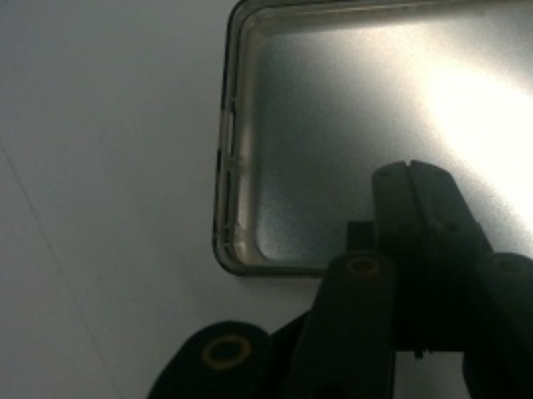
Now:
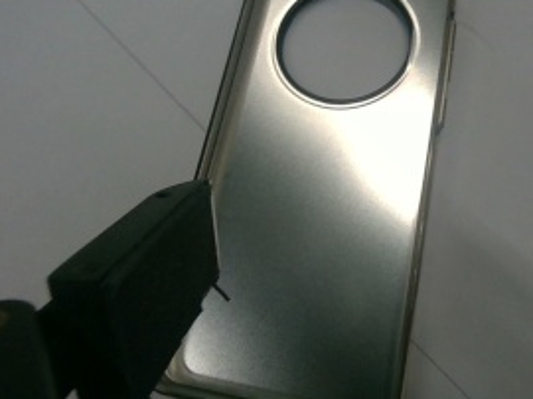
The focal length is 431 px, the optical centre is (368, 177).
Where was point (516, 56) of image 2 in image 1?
out of view
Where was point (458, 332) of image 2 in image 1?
out of view
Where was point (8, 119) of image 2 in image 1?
[137, 142]
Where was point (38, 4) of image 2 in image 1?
out of view
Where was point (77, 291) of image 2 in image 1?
on the gripper
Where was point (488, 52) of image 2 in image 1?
out of view
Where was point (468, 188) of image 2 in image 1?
out of view
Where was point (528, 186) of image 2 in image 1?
out of view
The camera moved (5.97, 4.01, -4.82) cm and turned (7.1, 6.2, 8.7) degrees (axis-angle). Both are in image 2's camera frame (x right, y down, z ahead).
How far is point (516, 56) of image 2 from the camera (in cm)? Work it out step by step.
Same point in image 1: out of view, so can't triangulate
Depth ~ 16.0 cm
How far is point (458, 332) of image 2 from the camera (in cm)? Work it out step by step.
Same point in image 1: out of view, so can't triangulate
Depth ~ 13.4 cm
